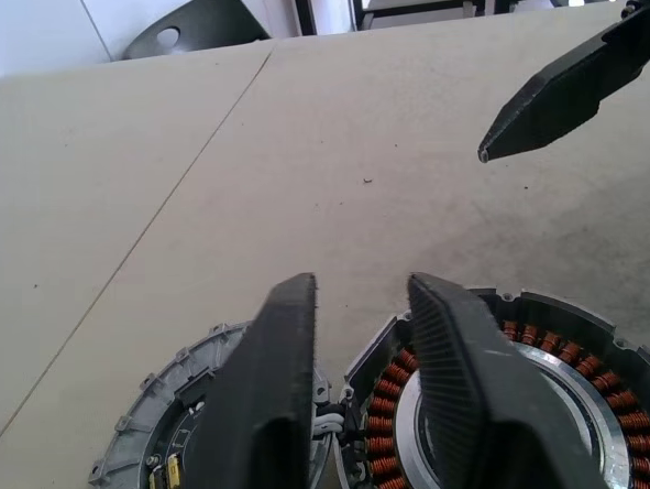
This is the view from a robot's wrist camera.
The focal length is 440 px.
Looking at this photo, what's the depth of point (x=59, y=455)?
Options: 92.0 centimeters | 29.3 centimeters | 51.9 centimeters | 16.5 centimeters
16.5 centimeters
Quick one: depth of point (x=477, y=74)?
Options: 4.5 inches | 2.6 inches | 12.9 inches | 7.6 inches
12.9 inches
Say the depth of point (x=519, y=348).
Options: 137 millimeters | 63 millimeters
137 millimeters
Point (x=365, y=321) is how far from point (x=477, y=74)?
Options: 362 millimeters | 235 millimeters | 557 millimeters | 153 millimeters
235 millimeters
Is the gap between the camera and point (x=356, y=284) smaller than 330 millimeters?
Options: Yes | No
Yes
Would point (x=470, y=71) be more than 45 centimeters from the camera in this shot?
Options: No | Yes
No
